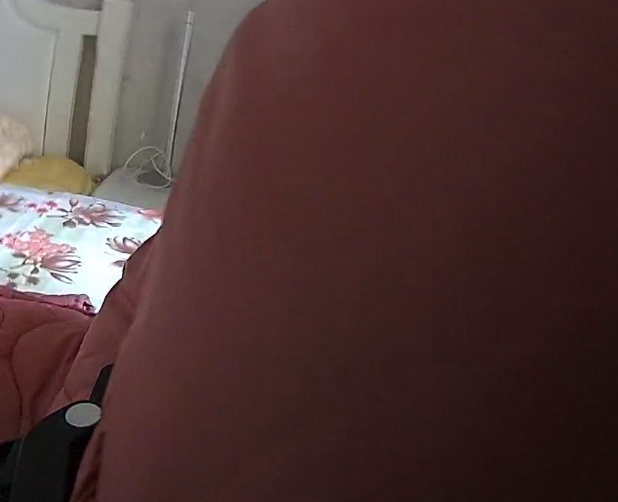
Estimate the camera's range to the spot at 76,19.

1.060 meters.

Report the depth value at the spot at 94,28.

It's about 1.083 meters away.

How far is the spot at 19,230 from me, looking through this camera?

Roughly 0.506 meters.

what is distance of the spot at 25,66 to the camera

Close to 1.083 meters.

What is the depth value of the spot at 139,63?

Maybe 1.175 meters.

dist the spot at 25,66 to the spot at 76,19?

Roughly 0.212 meters in a straight line.

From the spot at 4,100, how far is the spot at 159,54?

My estimate is 0.504 meters.

